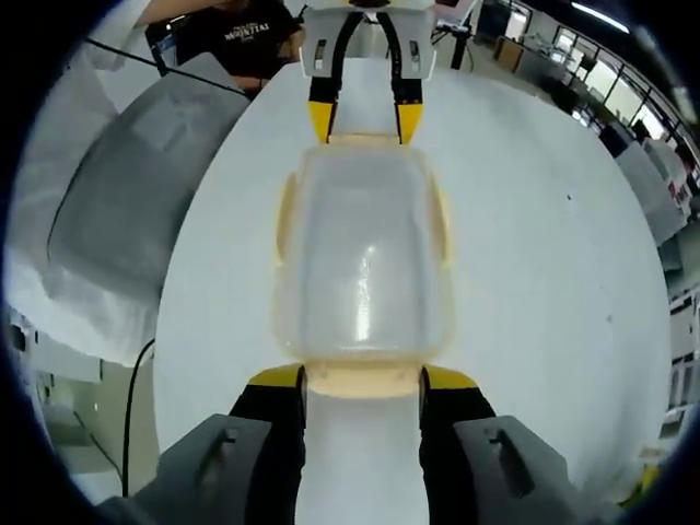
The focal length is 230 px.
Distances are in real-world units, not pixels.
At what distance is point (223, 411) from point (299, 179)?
0.862ft

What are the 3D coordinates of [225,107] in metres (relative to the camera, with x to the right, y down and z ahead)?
(-0.255, -0.307, 0.313)

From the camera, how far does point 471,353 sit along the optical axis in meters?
0.182

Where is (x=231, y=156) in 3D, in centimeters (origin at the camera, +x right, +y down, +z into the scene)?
(-19.0, -16.5, 28.1)

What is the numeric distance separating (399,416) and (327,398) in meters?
0.063

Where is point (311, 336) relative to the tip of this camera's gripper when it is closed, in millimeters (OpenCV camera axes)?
(-51, 3, 58)

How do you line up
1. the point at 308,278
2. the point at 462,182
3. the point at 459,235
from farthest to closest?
the point at 462,182, the point at 459,235, the point at 308,278

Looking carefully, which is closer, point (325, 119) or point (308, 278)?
point (325, 119)

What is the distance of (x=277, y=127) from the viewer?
0.305 meters

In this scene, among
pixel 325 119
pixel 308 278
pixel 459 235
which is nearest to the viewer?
pixel 325 119

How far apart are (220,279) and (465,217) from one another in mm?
273

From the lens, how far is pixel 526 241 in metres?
0.227

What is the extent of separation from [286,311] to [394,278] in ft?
0.329

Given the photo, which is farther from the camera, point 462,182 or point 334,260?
point 462,182

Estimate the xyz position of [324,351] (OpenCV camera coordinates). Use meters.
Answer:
(-0.028, 0.070, 0.182)

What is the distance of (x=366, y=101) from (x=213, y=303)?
0.390 metres

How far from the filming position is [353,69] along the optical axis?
0.410 meters

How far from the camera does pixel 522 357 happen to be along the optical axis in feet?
0.581

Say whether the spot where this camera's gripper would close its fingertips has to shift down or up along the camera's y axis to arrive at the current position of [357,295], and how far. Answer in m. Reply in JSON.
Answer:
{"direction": "up", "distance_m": 0.030}

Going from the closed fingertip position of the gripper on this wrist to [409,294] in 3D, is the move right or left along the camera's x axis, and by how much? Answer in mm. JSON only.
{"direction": "right", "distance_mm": 33}

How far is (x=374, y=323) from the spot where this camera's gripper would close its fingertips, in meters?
0.061

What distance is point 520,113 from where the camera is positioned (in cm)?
36.9

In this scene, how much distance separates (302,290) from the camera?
0.200 metres

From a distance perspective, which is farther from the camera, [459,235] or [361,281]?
[459,235]

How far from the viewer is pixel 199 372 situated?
17.1cm

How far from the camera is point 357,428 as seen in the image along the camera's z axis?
16.0 centimetres

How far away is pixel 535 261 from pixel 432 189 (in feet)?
0.501
